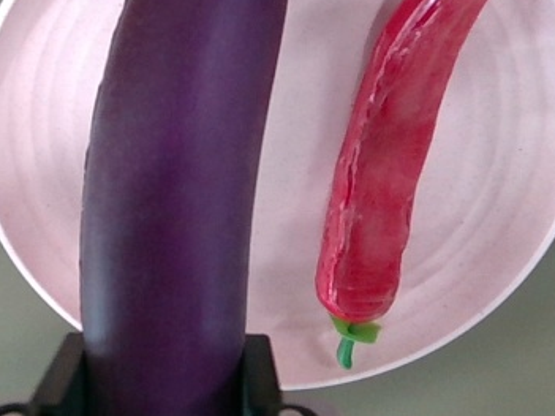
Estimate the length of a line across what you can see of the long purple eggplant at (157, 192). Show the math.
Real span ≈ 3.7 cm
Edges: (84, 186), (253, 202)
Span in the image = √((253 - 84)² + (202 - 186)²) = 170 px
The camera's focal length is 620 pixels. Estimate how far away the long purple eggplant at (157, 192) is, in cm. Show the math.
Depth = focal length × real span / span in the image = 620 × 3.7 / 170 = 13.5 cm
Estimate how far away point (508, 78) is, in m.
0.20
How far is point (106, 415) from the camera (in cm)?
13.5
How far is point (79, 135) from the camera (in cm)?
21.7
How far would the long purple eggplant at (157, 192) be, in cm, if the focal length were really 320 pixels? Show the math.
Depth = focal length × real span / span in the image = 320 × 3.7 / 170 = 7.0 cm
